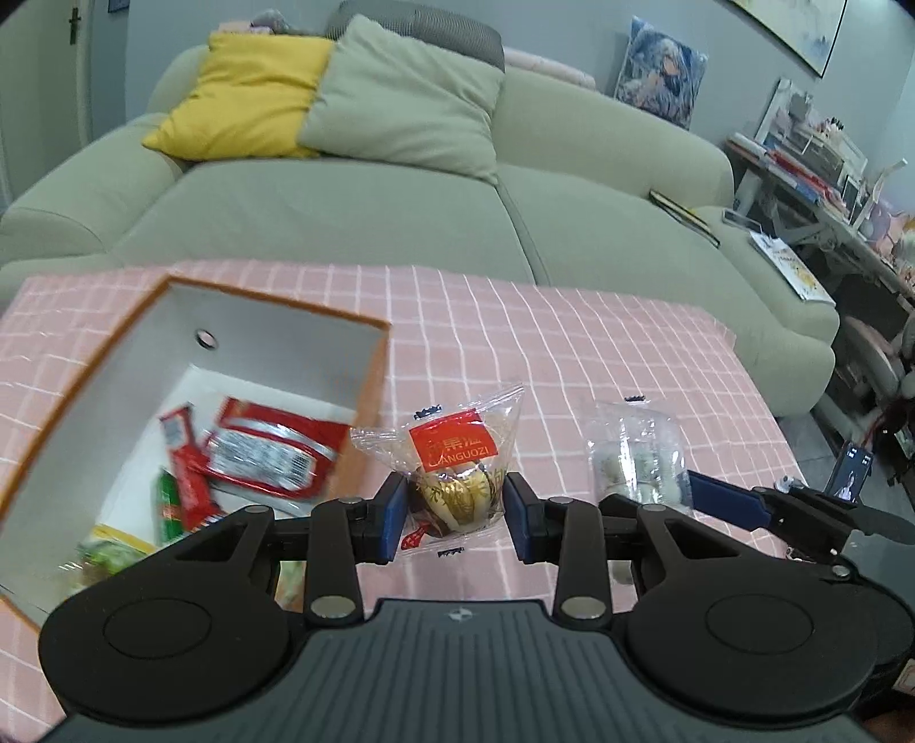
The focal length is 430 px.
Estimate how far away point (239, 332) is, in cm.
34.3
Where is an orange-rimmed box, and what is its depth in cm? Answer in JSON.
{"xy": [201, 344], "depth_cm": 35.8}
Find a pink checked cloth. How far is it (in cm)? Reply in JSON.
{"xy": [468, 336], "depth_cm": 51.1}
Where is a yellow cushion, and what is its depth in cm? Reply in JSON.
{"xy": [249, 104], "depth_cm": 70.5}
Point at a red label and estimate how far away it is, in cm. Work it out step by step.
Pixel: (456, 439)
Edges: (417, 452), (487, 430)
Size in pixels = sqrt((487 - 417)^2 + (452 - 430)^2) = 73 px
True size: about 2.5 cm
Depth = focal length * true size / size in pixels = 430 * 2.5 / 73 = 14.7 cm
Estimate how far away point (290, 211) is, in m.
0.627
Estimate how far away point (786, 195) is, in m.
1.243
